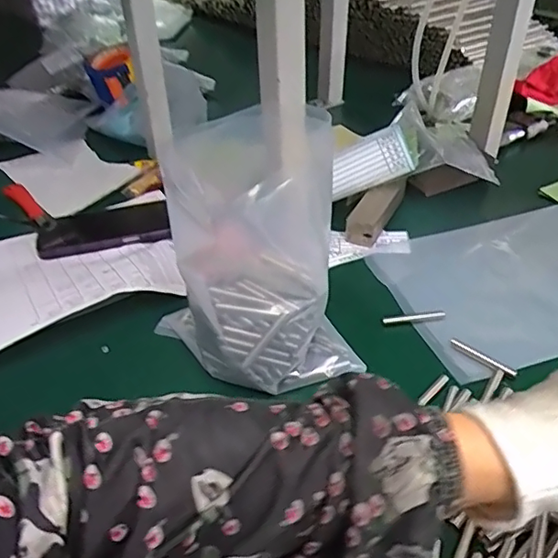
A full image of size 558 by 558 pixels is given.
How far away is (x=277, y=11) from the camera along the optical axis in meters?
0.45

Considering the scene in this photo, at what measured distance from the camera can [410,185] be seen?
69.4 cm

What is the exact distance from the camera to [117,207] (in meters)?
0.68

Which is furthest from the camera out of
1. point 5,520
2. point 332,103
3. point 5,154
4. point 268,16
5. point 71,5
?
point 71,5

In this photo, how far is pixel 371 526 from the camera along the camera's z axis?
22.1 cm

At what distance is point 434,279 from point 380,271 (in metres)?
0.06

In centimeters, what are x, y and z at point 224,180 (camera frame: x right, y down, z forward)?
(-4.2, -7.5, 42.5)

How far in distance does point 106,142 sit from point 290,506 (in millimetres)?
698

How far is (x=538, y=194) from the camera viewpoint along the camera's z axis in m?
0.70

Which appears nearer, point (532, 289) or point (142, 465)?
point (142, 465)

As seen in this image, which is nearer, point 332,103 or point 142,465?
point 142,465

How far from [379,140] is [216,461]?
0.48m

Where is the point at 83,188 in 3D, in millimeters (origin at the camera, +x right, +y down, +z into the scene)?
(-266, -124, 750)

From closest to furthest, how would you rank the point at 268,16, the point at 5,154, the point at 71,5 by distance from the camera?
1. the point at 268,16
2. the point at 5,154
3. the point at 71,5

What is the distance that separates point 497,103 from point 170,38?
3.313 feet

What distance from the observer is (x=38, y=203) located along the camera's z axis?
715mm

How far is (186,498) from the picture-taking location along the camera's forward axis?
0.22 metres

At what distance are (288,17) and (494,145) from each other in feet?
1.30

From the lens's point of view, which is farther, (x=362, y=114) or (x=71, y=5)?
(x=71, y=5)

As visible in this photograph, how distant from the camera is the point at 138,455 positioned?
0.22m

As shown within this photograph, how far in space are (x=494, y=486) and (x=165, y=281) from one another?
1.315 feet

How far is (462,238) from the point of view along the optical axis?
2.042 feet

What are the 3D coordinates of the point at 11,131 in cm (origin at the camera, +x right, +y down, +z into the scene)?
(-40.6, -22.4, 83.3)
